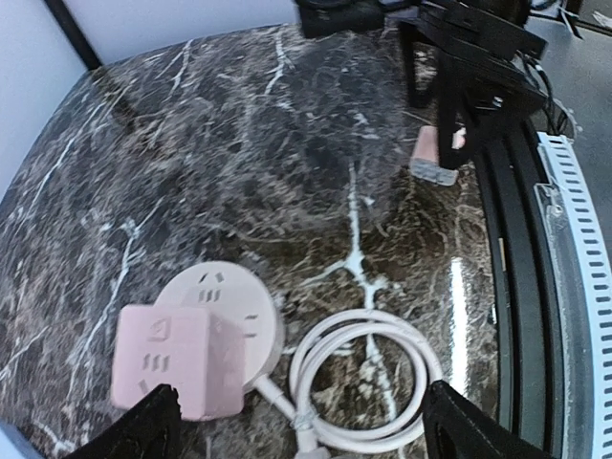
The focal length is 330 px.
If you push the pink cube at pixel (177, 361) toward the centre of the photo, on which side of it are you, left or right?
left
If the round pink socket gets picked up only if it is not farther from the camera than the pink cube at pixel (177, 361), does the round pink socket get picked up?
no
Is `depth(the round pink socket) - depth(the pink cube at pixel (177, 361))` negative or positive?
positive
